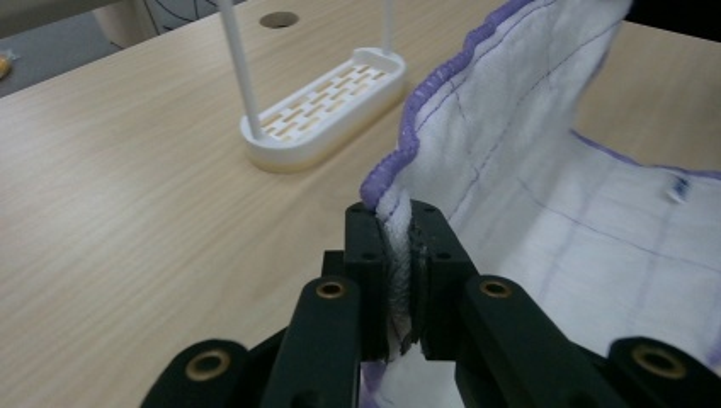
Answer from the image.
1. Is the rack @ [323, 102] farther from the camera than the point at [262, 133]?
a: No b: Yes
b
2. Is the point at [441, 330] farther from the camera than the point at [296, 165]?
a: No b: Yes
a
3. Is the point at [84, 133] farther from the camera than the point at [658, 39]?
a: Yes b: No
b
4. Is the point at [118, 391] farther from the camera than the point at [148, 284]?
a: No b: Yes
a
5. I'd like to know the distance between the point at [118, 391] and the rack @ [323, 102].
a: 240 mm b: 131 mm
a
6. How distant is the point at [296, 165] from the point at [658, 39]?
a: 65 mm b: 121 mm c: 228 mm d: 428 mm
d
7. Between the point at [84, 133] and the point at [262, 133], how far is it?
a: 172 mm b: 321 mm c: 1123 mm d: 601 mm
a
